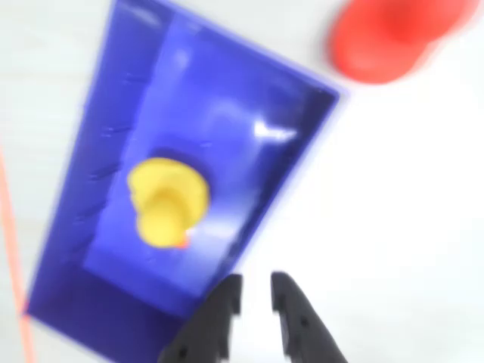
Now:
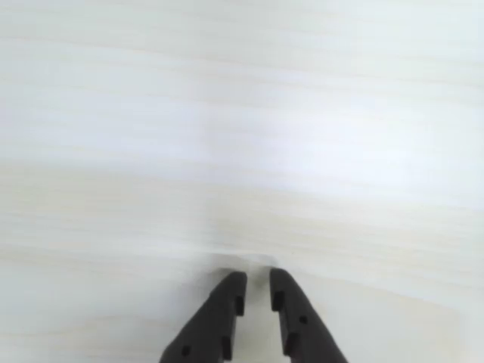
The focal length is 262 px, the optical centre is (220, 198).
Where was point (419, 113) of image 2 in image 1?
out of view
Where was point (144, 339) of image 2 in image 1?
out of view
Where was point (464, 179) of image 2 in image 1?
out of view
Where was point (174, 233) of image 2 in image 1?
[355, 334]
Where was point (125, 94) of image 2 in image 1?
[326, 248]
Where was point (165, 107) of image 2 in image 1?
[352, 257]
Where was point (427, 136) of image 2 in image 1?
out of view
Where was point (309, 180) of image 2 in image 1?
[448, 308]
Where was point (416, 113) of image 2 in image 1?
out of view
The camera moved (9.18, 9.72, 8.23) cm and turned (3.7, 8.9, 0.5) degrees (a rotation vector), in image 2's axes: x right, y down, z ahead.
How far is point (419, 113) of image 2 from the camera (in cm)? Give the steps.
In image 1: out of view, so can't triangulate
Depth by eye ≈ 11.6 cm
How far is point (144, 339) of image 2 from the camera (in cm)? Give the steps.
In image 1: out of view, so can't triangulate
Depth by eye ≈ 12.1 cm
